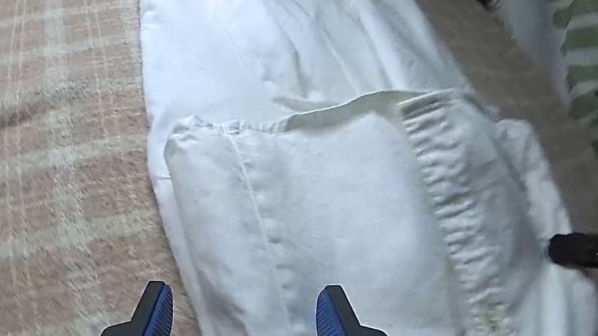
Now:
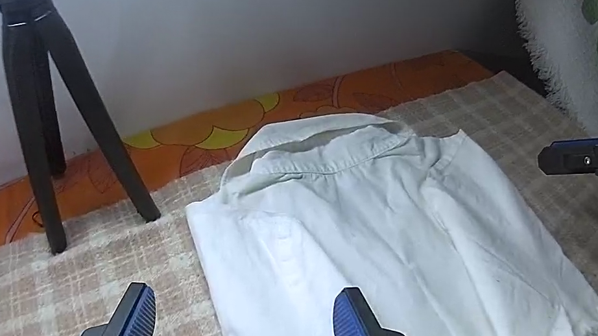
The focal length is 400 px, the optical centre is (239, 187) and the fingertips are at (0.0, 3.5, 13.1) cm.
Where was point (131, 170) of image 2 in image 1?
out of view
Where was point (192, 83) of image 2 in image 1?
out of view
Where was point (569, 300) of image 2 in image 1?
[467, 101]
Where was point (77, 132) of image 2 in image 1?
out of view
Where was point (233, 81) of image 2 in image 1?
out of view
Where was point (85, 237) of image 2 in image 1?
out of view
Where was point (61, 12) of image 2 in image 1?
out of view
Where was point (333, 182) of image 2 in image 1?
out of view
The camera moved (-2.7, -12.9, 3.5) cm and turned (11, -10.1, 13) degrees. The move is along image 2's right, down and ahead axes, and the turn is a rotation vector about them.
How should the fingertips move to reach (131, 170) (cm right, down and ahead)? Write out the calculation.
Match in image 1: out of view, so can't triangulate
Depth by eye ≈ 25.1 cm
Right of the camera = (x - centre x) · depth / focal length = (131 - 239) · 25.1 / 400 = -6.8 cm
Down from the camera = (y - centre y) · depth / focal length = (170 - 187) · 25.1 / 400 = -1.1 cm
Offset = (right, down, depth) - fingertips = (-6.8, -1.1, 25.1) - (0.0, 3.5, 13.1) = (-6.8, -4.6, 12.0) cm
If I closed now, would that point be between the fingertips? no
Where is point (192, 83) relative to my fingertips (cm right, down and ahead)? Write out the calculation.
Match in image 1: out of view, so can't triangulate
Depth by eye ≈ 34.7 cm
Right of the camera ≈ -4.1 cm
Down from the camera ≈ -9.3 cm
Offset = (right, down, depth) - fingertips = (-4.1, -9.3, 34.7) - (0.0, 3.5, 13.1) = (-4.1, -12.8, 21.6) cm
If I closed now, would that point be between the fingertips? no
